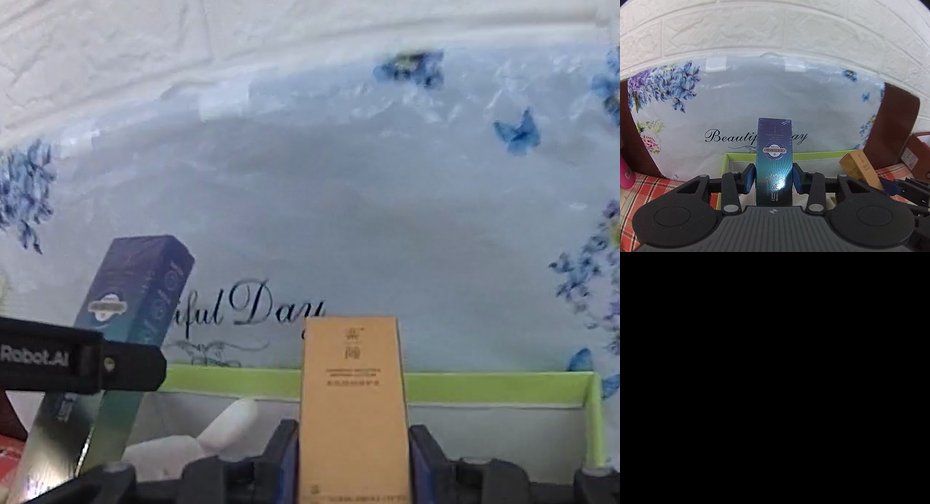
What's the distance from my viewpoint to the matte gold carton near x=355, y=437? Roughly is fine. 13 cm.
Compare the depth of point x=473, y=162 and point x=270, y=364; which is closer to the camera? Point x=473, y=162.
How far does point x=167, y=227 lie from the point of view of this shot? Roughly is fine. 30 cm.
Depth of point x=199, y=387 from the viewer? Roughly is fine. 33 cm.
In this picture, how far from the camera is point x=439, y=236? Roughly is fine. 25 cm.
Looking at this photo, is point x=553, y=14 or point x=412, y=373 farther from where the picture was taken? Point x=412, y=373.
